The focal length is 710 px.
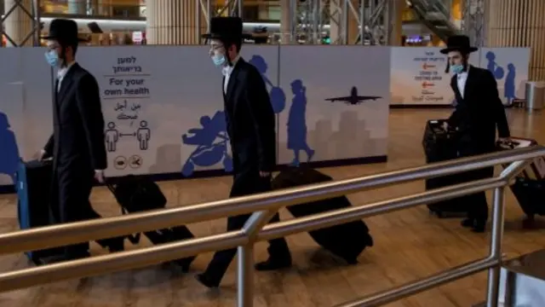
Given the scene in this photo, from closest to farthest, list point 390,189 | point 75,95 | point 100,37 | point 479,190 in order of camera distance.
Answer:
point 479,190, point 75,95, point 390,189, point 100,37

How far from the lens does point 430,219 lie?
678 centimetres

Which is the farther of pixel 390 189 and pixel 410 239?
pixel 390 189

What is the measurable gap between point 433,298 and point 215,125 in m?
4.47

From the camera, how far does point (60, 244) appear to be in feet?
5.98

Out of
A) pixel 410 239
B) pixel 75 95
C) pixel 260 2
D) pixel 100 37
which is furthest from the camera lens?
pixel 260 2

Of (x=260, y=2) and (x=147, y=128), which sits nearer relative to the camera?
(x=147, y=128)

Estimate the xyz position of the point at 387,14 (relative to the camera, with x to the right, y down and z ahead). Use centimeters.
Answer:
(232, -279, 1425)

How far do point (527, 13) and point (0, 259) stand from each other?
16.8m

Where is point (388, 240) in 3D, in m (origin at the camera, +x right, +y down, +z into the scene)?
(0.99, 0.74, 6.05)

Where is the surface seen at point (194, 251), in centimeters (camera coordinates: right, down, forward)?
(-24, 30, 217)

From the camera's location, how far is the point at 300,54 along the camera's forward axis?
8.94 m

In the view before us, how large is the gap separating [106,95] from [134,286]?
3631mm

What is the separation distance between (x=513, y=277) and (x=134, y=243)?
9.83ft

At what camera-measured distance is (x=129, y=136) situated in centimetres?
813

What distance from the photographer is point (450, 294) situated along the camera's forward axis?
15.4 ft

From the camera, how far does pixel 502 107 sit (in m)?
6.17

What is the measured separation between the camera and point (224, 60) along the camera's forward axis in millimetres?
4680

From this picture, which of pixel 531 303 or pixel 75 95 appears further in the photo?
pixel 75 95

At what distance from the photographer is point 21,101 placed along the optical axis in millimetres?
7691

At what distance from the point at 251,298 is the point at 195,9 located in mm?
11834

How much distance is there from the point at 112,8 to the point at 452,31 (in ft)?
39.9

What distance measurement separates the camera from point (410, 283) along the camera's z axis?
318 centimetres
